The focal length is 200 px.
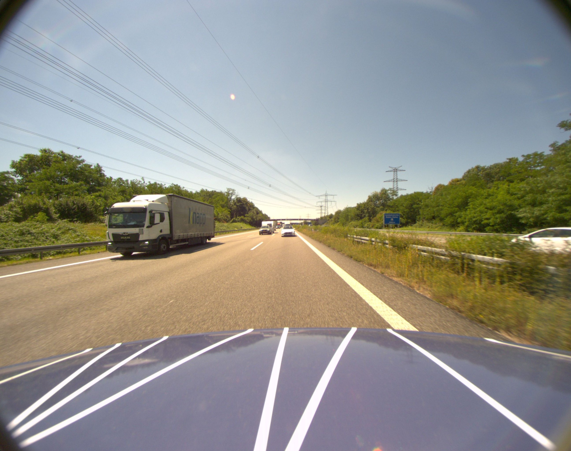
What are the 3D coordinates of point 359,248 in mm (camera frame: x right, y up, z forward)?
(3857, -1075, 10610)

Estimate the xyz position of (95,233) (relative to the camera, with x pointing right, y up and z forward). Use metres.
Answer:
(-17.85, -0.56, 18.69)

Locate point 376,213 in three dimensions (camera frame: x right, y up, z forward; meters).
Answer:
(28.20, 4.43, 62.75)

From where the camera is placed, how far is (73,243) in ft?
50.4

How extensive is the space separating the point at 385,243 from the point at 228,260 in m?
7.14

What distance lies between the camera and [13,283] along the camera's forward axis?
6.63 metres

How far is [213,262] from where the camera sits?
9.38 m

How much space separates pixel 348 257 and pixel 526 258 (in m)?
5.73

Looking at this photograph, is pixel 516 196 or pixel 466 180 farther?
pixel 466 180

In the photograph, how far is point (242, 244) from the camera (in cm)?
1756

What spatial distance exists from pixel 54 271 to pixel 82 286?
4.33 metres

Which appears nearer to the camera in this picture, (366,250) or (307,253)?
(366,250)

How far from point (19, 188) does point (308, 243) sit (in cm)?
5332

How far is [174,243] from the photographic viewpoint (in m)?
13.2

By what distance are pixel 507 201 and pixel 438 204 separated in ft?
66.7

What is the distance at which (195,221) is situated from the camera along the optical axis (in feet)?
51.7

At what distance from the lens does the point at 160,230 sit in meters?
11.7

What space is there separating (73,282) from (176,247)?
24.7 ft

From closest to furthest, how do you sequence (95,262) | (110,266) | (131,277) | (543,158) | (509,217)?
(131,277) → (110,266) → (95,262) → (509,217) → (543,158)

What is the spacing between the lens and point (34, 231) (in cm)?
1414

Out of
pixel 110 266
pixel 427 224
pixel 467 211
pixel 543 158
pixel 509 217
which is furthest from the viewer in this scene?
pixel 427 224

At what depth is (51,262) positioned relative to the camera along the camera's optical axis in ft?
36.1

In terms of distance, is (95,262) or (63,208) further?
(63,208)
